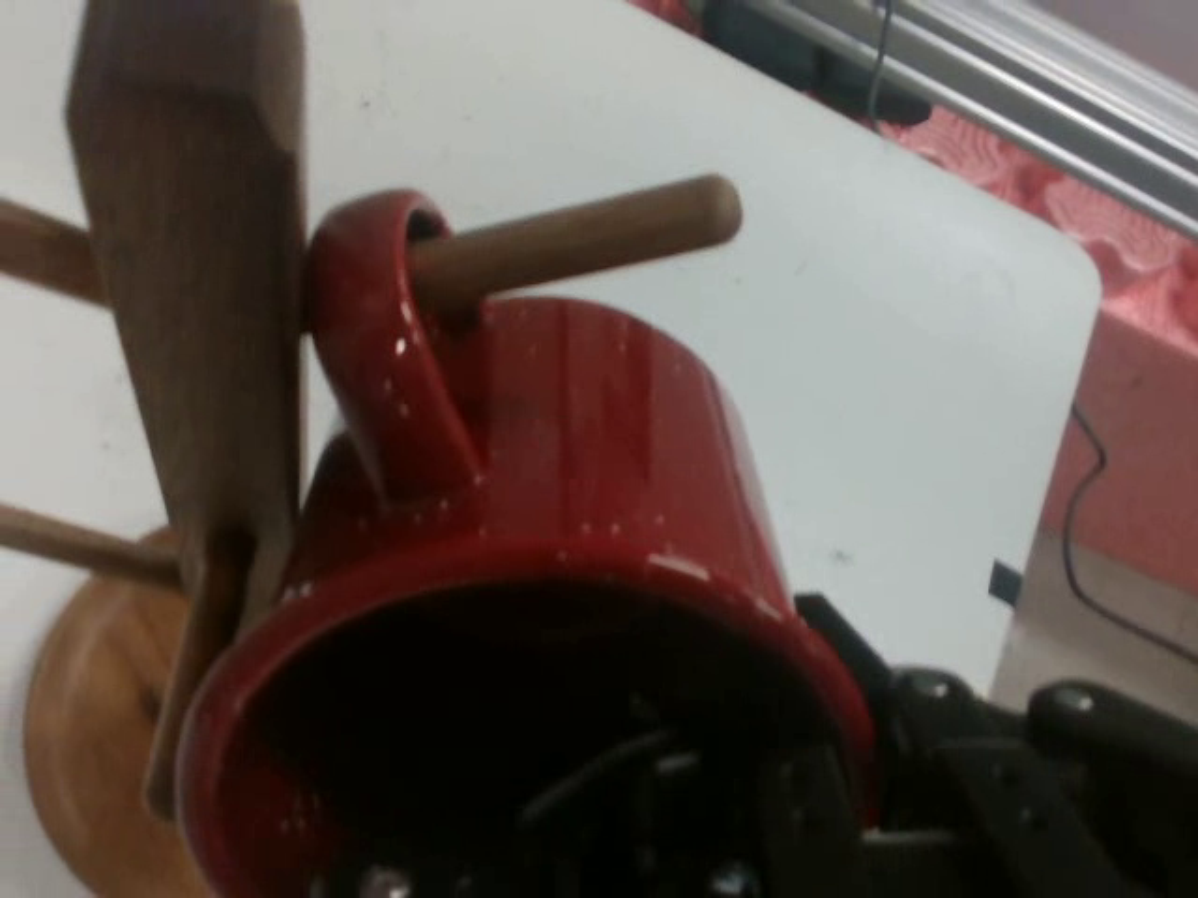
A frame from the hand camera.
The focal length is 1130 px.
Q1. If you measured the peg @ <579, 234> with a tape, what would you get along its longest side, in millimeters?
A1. I'd put the peg @ <579, 234> at 46 millimeters.

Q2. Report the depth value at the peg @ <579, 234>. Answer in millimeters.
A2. Close to 151 millimeters.

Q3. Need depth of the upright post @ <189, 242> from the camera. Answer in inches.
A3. It's 5.2 inches away.

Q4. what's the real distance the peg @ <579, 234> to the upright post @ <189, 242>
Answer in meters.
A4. Around 0.049 meters, point to point.

